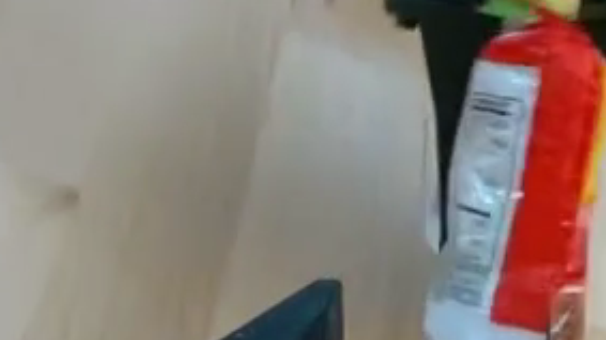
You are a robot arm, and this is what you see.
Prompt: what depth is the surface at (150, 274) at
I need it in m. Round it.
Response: 0.22

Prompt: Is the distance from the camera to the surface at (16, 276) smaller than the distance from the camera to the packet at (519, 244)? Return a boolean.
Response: false

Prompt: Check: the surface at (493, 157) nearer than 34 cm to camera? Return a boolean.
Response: true

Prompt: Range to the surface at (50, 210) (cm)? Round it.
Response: 22

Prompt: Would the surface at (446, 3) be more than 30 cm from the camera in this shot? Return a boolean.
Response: false

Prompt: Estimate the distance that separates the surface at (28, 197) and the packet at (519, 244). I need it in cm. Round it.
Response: 15

